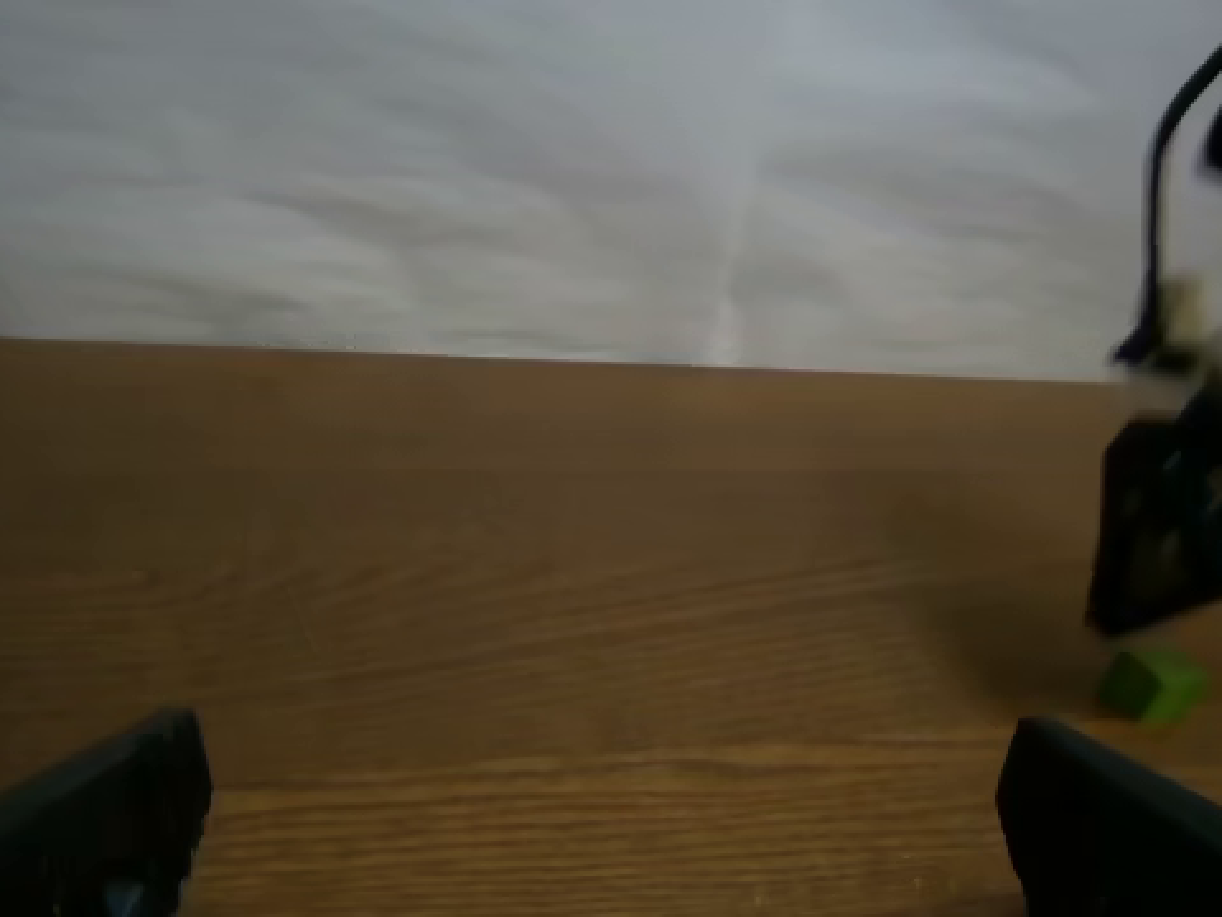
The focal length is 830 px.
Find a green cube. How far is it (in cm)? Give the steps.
Position in the image: (1151, 689)
Edges: (1151, 650), (1151, 722)
Span in pixels = 722 - 650 = 72 px
True span ~ 3.2 cm
Depth = focal length * true span / span in pixels = 830 * 3.2 / 72 = 36.9 cm
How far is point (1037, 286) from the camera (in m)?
0.71
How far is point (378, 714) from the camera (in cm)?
32.5
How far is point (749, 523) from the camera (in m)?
0.48
